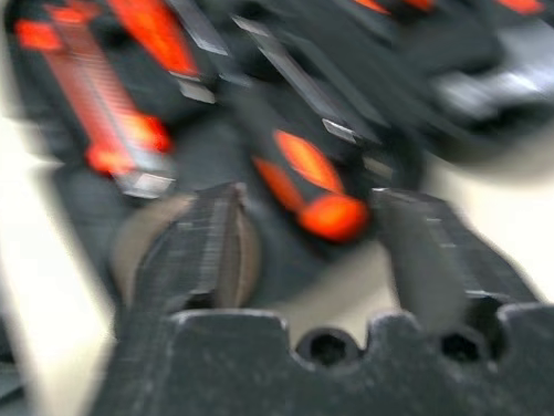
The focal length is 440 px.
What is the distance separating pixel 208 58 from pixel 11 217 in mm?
119

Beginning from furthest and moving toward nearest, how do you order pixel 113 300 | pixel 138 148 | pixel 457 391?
pixel 138 148 → pixel 113 300 → pixel 457 391

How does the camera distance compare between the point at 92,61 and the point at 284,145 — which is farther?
the point at 92,61

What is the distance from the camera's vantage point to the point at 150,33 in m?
0.223

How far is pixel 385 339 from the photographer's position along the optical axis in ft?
0.190

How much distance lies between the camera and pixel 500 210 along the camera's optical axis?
174 mm

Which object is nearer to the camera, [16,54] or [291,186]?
[291,186]

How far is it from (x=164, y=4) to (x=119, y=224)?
0.126 m

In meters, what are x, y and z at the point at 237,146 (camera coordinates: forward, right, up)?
(0.191, -0.017, 0.027)

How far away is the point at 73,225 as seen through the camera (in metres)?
0.180

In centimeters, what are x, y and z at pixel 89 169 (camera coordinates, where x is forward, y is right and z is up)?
(19.2, -8.2, 1.7)

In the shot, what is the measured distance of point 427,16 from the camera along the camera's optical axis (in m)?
0.206

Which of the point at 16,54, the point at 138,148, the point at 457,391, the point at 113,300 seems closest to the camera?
the point at 457,391

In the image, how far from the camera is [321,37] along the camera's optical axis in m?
0.203

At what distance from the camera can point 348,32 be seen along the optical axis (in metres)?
0.202

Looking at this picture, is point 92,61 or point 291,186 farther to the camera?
point 92,61

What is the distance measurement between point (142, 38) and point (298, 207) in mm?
126

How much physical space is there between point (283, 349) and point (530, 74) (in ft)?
0.598

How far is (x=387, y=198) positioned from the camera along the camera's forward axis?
0.330 feet

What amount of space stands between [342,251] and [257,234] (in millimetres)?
35

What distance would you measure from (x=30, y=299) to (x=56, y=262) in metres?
0.018

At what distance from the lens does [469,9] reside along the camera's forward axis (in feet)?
0.664

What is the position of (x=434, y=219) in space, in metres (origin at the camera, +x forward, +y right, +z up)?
(0.081, 0.029, -0.002)
